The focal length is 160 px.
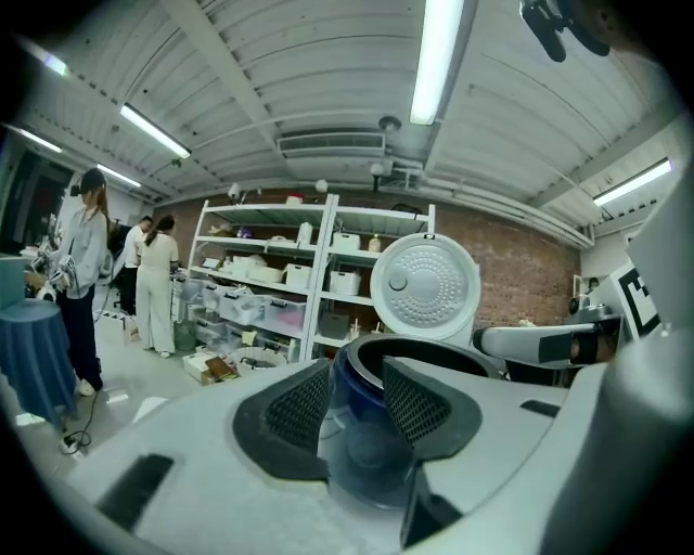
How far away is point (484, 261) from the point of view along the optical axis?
194.9 centimetres

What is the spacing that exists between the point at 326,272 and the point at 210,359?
4.759 ft

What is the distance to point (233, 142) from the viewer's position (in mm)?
1651

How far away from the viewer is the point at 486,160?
145.7 centimetres

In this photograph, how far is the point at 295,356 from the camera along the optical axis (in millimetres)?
1463

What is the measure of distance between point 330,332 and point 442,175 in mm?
2549

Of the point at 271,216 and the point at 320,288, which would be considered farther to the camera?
the point at 271,216

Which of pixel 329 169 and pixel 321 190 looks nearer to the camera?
pixel 321 190

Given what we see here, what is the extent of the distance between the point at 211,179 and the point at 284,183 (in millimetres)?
1949

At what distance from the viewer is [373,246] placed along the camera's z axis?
153.5cm

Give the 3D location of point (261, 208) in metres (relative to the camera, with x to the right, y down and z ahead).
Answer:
(-1.047, -0.789, 1.650)

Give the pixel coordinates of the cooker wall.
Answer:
(359,384)

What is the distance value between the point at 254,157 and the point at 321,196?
134.7cm

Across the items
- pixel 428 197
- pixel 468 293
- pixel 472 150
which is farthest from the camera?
pixel 428 197

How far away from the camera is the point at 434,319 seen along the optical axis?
1.195 ft

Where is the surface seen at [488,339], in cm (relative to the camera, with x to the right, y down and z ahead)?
(11.5, 5.3, 11.2)

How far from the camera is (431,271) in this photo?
0.388 m

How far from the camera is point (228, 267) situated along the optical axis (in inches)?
66.31
